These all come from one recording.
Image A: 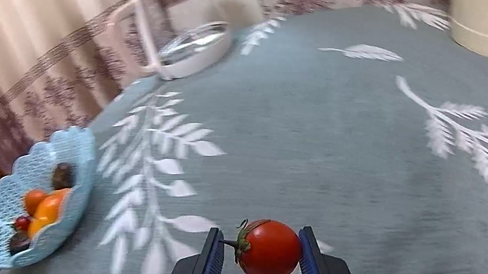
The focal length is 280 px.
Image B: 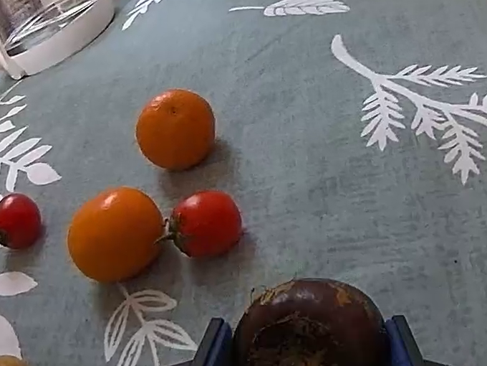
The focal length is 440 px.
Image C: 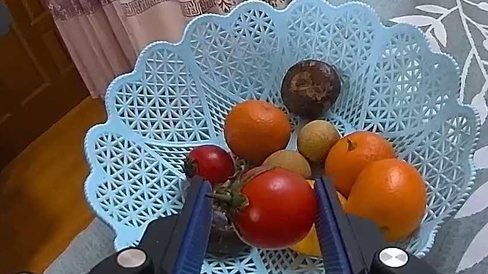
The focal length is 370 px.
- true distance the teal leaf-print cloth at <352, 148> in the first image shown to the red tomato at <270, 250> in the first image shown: 131 millimeters
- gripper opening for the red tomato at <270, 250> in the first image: 29 millimeters
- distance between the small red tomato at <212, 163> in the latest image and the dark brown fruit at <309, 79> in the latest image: 86 millimeters
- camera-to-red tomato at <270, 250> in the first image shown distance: 106 millimeters
